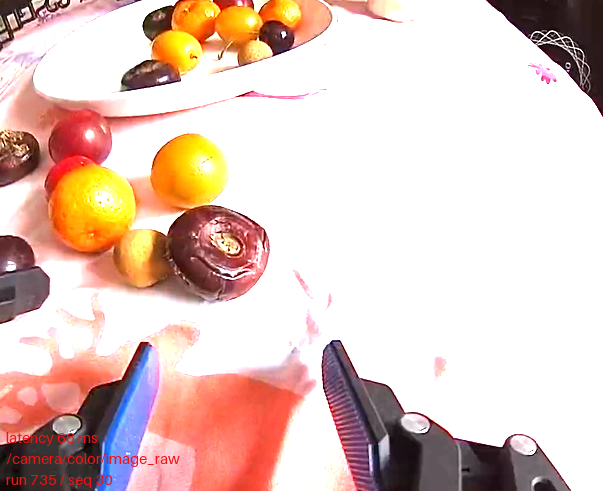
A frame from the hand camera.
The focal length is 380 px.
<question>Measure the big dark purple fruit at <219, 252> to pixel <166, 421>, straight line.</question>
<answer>Around 6.4cm, point to point.</answer>
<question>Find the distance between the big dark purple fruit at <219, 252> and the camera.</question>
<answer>Somewhere near 13.9cm.</answer>
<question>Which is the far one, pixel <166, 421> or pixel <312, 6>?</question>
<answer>That would be pixel <312, 6>.</answer>
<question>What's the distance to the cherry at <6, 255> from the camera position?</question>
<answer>The cherry at <6, 255> sits about 12.1cm away.</answer>
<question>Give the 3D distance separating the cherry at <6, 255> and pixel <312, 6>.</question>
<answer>Roughly 31.0cm in a straight line.</answer>
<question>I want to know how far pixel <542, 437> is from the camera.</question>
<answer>The camera is 11.1cm from pixel <542, 437>.</answer>
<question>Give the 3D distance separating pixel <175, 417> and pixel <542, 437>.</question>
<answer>~13.7cm</answer>
